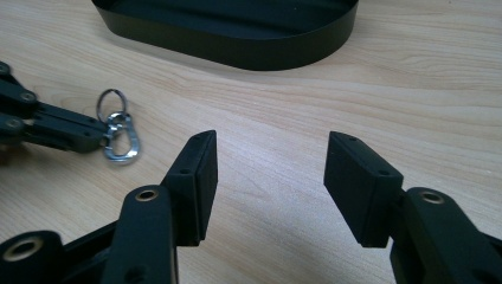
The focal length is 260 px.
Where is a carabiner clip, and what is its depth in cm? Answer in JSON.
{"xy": [118, 117], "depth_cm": 19.9}
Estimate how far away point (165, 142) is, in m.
0.183
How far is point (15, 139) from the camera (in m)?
0.151
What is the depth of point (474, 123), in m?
0.162
